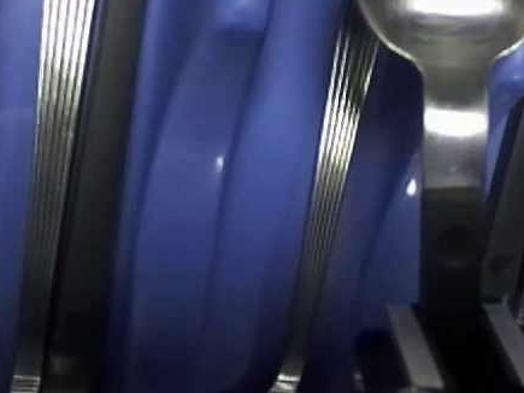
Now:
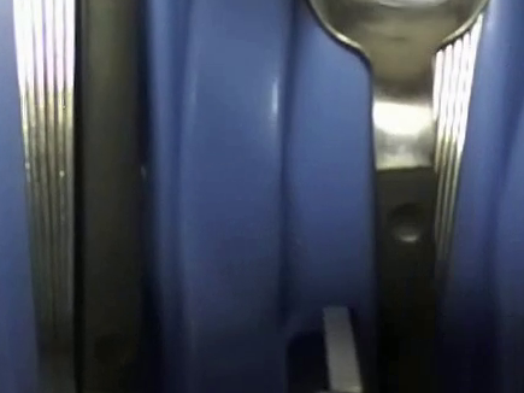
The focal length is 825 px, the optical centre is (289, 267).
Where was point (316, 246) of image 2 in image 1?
[237, 263]
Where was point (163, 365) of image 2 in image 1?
[111, 338]
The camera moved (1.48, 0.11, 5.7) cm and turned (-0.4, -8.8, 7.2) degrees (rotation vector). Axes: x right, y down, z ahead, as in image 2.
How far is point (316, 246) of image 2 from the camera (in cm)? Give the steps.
Match in image 1: (237, 263)
Lens distortion: small
Corrected for the turn = (237, 263) rotated by (0.4, 8.8, -7.2) degrees = (363, 256)
Parallax in x = 363 - 316 = 47 px
Pixels from centre = 363 - 289 = 74 px
Depth = (focal length * move right - pixels from centre * move ahead) / parallax = (825 * 1.48 - 74 * 5.7) / 47 = (1221 - 421.8) / 47 = 799.2 / 47 = 17.0 cm
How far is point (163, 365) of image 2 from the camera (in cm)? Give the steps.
Match in image 1: (111, 338)
Lens distortion: small
Corrected for the turn = (111, 338) rotated by (0.4, 8.8, -7.2) degrees = (250, 344)
Parallax in x = 250 - 163 = 87 px
Pixels from centre = 250 - 289 = -39 px
Depth = (focal length * move right - pixels from centre * move ahead) / parallax = (825 * 1.48 - (-39) * 5.7) / 87 = (1221 - (-222.3)) / 87 = 1443.3 / 87 = 16.6 cm
